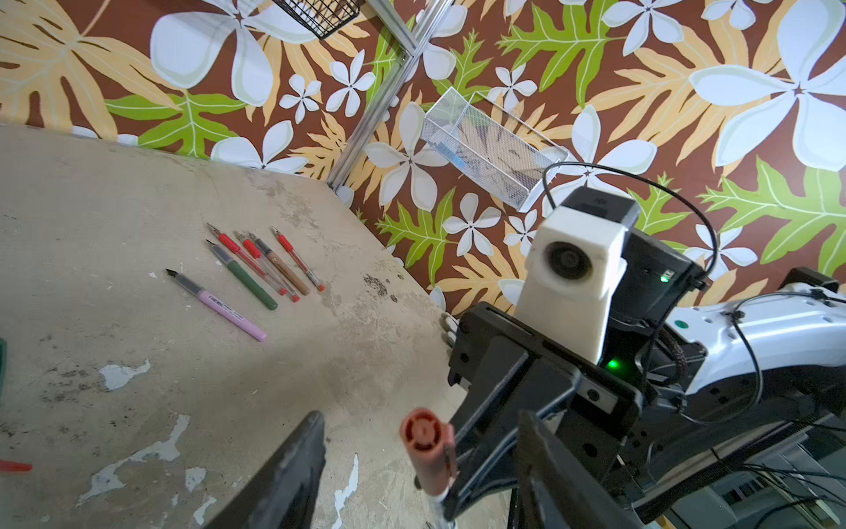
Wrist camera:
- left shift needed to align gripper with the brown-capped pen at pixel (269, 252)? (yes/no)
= Yes
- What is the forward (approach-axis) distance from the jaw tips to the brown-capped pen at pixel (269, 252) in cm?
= 33.7
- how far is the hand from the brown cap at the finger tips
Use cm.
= 1.4
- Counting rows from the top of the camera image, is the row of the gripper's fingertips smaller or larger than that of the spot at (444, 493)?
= Smaller
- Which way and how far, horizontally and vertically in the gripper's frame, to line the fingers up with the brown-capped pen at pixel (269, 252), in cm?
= left: 22.6 and down: 10.0
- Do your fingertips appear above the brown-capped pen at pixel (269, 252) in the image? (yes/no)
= No
